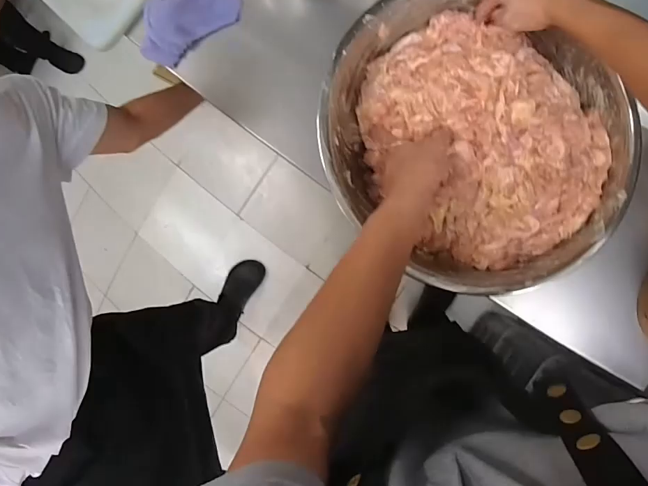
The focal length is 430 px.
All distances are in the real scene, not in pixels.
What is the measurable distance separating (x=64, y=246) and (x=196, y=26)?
366 mm

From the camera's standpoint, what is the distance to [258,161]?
1482 millimetres

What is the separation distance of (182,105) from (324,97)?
0.38 metres

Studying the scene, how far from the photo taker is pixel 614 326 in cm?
56.8

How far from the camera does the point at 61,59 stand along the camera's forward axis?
153.3cm

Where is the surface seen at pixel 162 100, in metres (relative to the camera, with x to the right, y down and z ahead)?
(-0.299, -0.235, 0.703)

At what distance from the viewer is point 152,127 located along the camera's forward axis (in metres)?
0.72

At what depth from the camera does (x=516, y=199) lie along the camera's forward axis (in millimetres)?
453

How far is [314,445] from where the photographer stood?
0.938ft

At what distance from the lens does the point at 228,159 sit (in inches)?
58.31

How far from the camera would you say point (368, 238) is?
1.247 ft

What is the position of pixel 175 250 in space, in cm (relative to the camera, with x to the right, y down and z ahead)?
(-53.3, 3.8, 147.9)

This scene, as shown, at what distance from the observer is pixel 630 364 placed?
54.5 centimetres

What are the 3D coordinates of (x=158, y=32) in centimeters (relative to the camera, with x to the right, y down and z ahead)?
(-27.1, -30.1, 57.3)
